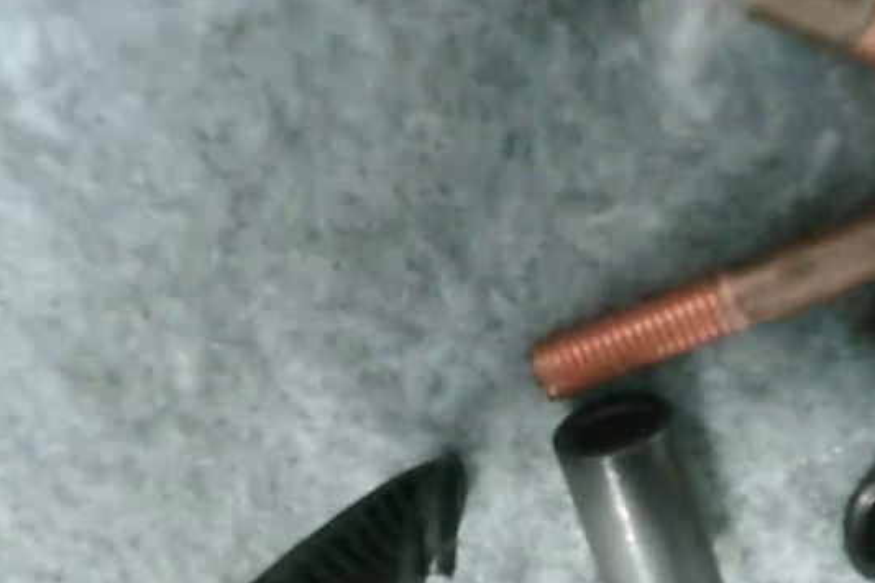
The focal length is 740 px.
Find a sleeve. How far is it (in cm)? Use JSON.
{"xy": [637, 518], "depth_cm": 11.1}
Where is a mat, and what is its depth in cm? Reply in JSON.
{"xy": [215, 189], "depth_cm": 10.8}
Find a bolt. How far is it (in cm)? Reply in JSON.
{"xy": [755, 302], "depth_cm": 10.5}
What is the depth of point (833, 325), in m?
0.112
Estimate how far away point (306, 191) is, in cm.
10.8
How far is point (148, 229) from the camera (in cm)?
11.0
